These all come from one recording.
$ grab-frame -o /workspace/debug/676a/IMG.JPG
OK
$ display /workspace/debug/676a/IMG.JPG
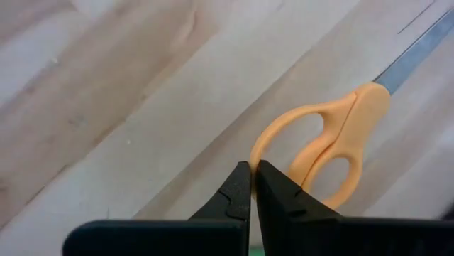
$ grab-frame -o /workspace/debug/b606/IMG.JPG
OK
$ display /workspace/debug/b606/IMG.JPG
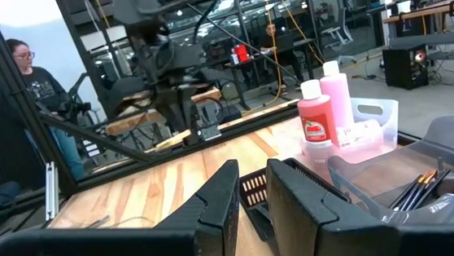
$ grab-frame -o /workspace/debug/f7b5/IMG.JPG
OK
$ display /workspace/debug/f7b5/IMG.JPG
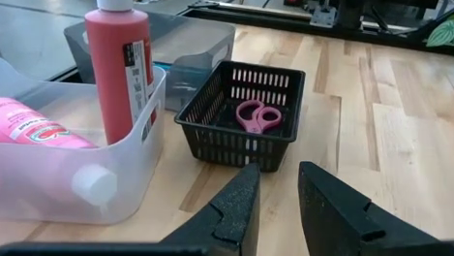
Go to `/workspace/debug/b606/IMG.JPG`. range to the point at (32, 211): 733 millimeters
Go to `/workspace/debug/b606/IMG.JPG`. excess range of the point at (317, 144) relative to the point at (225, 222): 331 millimeters
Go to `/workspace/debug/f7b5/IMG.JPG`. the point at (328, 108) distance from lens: 424 millimeters
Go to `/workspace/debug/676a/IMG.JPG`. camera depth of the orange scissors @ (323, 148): 115 millimeters
